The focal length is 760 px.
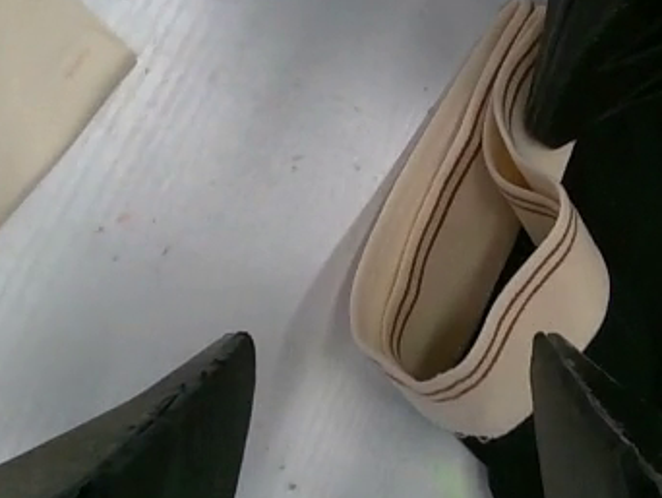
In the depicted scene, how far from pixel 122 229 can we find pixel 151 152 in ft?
0.07

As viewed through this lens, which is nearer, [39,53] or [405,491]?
[39,53]

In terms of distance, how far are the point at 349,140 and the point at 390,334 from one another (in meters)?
0.06

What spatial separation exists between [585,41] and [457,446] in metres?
0.13

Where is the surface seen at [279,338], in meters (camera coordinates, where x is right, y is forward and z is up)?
(-0.014, 0.220, -0.025)

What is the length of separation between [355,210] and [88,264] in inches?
2.90

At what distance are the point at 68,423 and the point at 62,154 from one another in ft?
0.23

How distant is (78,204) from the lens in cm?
20.7

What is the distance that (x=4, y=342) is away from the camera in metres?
0.20

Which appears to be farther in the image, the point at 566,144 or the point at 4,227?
the point at 566,144

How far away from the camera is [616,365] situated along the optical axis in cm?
23.6

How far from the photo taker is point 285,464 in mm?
222

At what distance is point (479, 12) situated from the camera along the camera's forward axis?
9.07 inches

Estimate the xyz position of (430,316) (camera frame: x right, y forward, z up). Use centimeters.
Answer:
(2.9, 21.8, -2.0)

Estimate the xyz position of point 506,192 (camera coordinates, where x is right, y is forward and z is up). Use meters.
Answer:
(0.051, 0.213, 0.016)

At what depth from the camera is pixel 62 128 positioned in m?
0.20

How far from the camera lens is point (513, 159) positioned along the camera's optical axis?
0.699ft

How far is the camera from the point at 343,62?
222 millimetres

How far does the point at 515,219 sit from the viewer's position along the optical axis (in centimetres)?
22.2

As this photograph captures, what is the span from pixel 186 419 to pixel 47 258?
0.11m
